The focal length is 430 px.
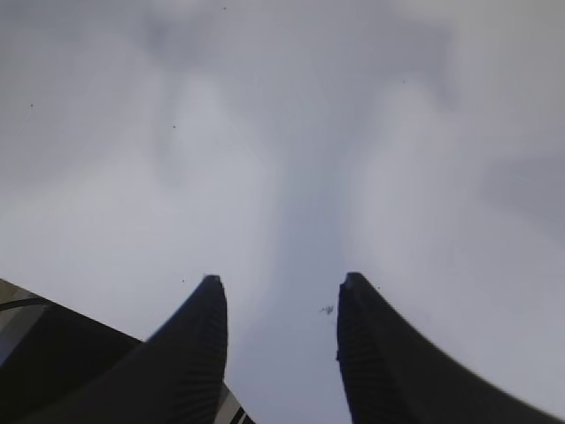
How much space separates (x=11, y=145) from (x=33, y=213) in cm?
4.5

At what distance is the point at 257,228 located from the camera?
0.885ft

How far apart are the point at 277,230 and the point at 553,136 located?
0.535 feet

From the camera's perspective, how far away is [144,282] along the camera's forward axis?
0.944 ft

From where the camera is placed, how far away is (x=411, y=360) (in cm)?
7.7

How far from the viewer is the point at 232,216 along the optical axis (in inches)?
10.62

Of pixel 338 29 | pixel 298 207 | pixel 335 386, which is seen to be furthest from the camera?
pixel 335 386

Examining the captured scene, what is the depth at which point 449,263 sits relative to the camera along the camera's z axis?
0.852 ft

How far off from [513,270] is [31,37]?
0.316 metres

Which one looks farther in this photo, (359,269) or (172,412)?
(359,269)

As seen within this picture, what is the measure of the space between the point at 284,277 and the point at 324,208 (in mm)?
51

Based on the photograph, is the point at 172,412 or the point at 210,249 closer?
the point at 172,412

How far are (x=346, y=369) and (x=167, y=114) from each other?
0.652 feet

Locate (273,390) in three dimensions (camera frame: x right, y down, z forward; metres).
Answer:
(-0.006, 0.118, 0.294)

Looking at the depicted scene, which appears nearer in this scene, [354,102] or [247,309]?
[354,102]

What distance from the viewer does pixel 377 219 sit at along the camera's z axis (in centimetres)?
25.9

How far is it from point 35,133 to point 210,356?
0.239 meters

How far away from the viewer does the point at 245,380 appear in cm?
29.5

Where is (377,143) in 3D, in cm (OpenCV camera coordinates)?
(5.5, -3.9, 24.9)

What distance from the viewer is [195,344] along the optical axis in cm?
8.4

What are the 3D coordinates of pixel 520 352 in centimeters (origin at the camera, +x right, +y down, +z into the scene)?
(14.3, 8.5, 26.6)

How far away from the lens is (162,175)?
0.884ft

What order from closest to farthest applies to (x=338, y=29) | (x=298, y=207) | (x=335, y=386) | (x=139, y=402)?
(x=139, y=402), (x=338, y=29), (x=298, y=207), (x=335, y=386)
